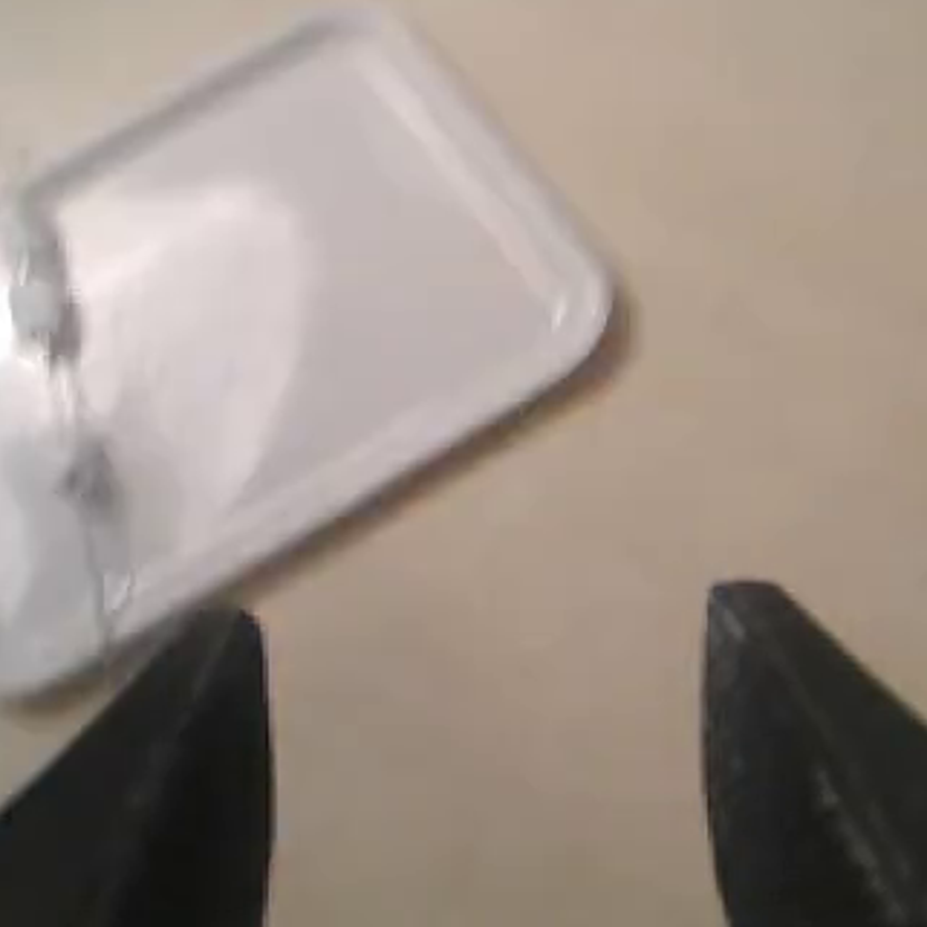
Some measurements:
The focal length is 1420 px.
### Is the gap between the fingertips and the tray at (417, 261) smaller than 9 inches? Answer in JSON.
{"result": false}

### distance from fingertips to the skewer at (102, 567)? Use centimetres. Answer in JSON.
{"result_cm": 38.7}

